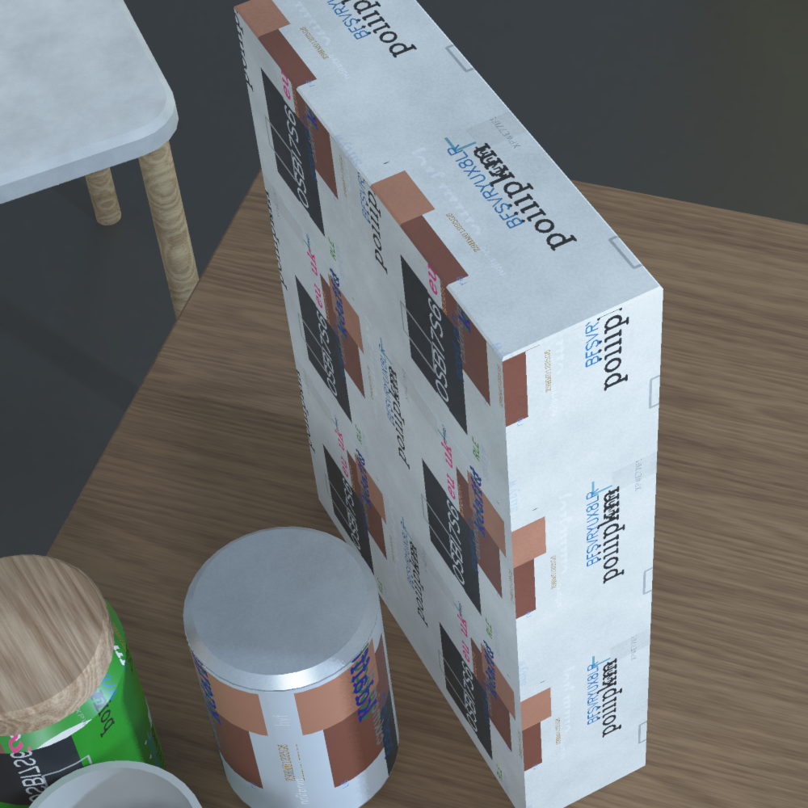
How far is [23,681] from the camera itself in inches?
29.15

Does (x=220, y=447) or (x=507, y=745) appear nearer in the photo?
(x=507, y=745)

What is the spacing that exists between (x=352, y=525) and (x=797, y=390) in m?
0.224

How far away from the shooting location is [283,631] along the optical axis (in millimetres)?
756

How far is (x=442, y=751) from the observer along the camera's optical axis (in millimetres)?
844

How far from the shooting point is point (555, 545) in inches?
26.90

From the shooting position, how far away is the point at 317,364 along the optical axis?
2.690 ft

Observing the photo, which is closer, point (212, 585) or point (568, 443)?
point (568, 443)

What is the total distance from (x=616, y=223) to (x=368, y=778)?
1.131 ft

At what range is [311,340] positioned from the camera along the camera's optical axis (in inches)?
32.02

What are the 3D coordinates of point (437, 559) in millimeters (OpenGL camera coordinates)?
(13, -59, -772)

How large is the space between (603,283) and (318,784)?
27.8cm

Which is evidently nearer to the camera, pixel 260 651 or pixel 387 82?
pixel 387 82

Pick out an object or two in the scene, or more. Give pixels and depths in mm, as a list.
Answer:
- can (294, 669): 745 mm

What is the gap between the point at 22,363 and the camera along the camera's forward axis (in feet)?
6.987

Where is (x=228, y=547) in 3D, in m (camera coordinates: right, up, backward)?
(-0.067, -0.055, -0.782)

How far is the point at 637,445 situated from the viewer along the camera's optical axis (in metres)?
0.665

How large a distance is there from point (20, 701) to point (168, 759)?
5.09 inches
